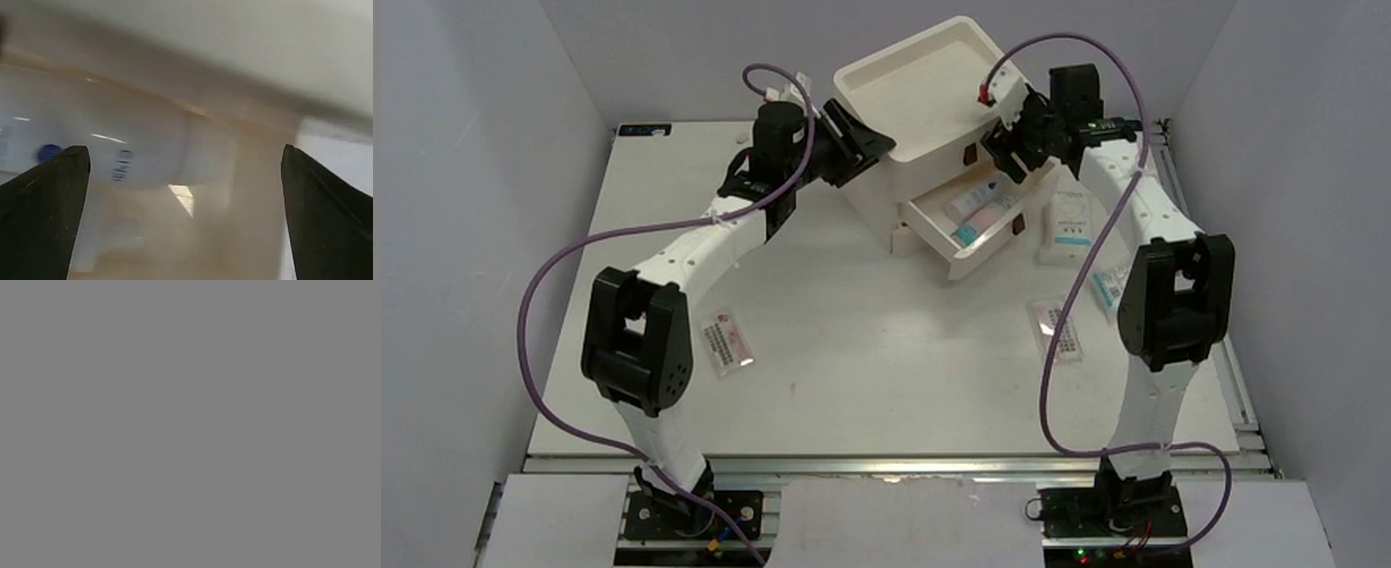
To line up with the white tube at x=8, y=129, the gripper must shift left.
The distance between the lens and the white tube at x=8, y=129 is 6.8 inches.
